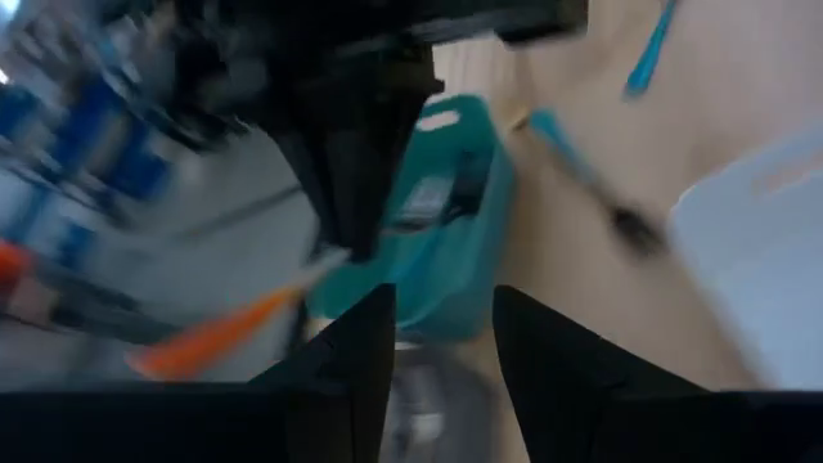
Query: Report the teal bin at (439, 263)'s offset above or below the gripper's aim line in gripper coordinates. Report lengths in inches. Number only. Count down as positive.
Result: 4
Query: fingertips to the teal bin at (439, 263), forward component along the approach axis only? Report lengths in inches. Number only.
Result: 10
